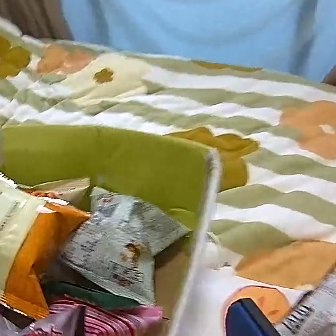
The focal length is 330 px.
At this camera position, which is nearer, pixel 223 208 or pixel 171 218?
pixel 171 218

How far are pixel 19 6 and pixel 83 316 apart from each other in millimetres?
1477

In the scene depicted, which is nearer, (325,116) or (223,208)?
(223,208)

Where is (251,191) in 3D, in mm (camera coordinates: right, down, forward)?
(191, 49, 749)

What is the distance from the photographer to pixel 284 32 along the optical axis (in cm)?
133.0

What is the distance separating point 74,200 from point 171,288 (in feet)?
0.455

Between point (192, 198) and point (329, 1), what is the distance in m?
1.305

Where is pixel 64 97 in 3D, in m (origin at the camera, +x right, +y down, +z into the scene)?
(-0.327, -0.234, 1.042)

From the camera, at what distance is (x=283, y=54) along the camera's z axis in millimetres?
1388

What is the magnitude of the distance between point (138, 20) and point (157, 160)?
126.3 centimetres

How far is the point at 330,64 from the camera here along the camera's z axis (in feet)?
4.440

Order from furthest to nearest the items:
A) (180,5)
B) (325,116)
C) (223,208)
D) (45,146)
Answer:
1. (180,5)
2. (325,116)
3. (223,208)
4. (45,146)

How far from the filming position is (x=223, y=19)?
4.452 feet

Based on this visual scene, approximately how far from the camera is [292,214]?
69.6cm

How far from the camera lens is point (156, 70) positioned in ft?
3.742

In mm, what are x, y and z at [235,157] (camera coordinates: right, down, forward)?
(172, -28, 833)

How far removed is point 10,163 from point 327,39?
1.417 meters

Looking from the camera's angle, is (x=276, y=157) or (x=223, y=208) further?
(x=276, y=157)

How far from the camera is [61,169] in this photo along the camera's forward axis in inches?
15.04

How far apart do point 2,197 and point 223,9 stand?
1.341 m

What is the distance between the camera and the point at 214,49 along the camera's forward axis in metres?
1.447

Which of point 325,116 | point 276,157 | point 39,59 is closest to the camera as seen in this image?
point 276,157

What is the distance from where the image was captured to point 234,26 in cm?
136.6
